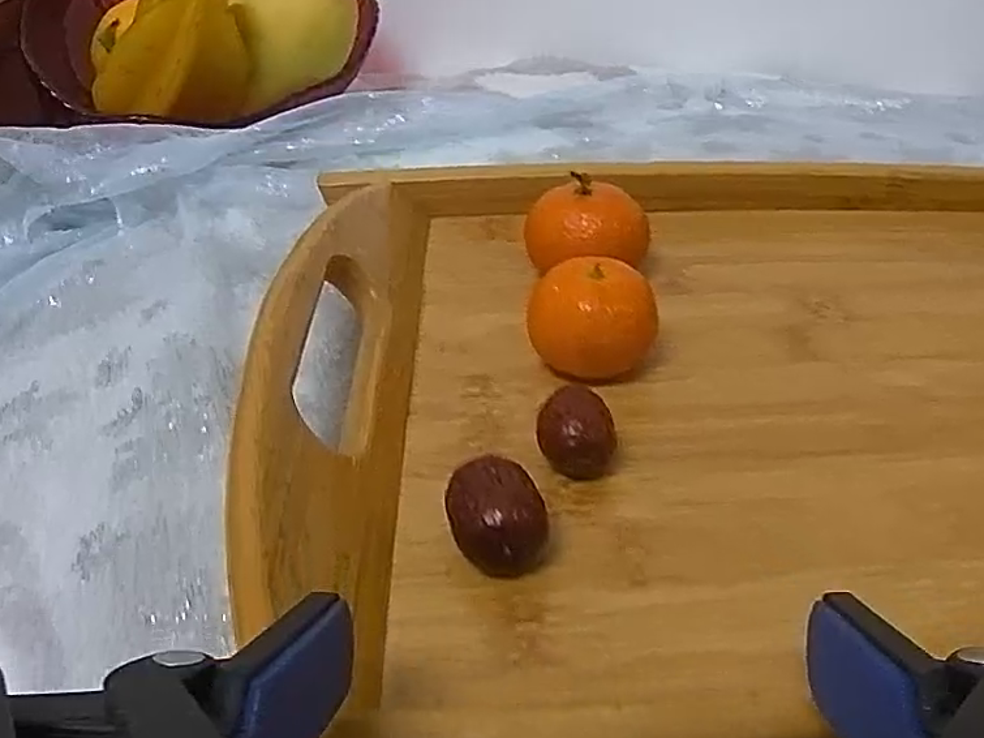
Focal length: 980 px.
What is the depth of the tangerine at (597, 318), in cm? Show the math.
Physical size ≈ 3.6 cm
Opposite edges: (527, 318), (657, 318)
Size in the image = 657 − 527 = 130 px
Depth = focal length × physical size / size in the image = 980 × 3.6 / 130 = 27.1 cm
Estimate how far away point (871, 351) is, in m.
0.29
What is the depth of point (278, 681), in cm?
10.7
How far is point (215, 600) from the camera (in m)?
0.22
